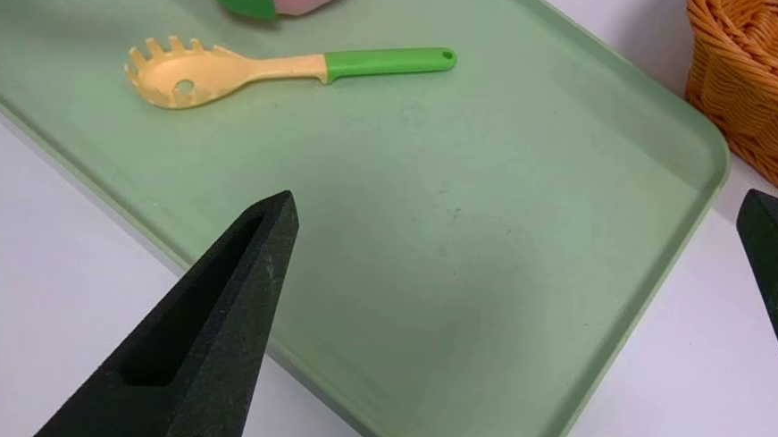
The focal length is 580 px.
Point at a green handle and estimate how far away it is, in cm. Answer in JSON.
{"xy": [419, 59], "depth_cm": 33.4}
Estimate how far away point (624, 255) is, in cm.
32.1
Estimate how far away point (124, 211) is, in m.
0.274
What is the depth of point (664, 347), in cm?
30.4
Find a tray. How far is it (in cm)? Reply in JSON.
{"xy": [506, 180], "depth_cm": 32.6}
